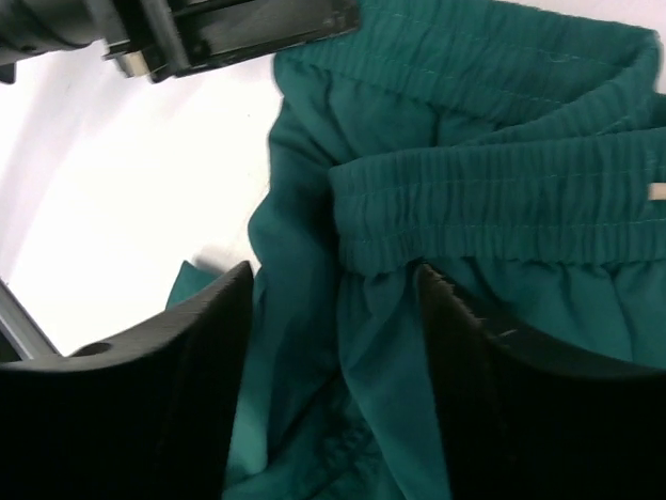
300 mm — is pixel (x=26, y=137) closer than that to the camera? Answer yes or no.
Answer: No
Depth to pixel (x=148, y=129), please.
Answer: Approximately 367 mm
how far away is pixel (x=37, y=231) from the camera in this shot
Answer: Approximately 424 mm
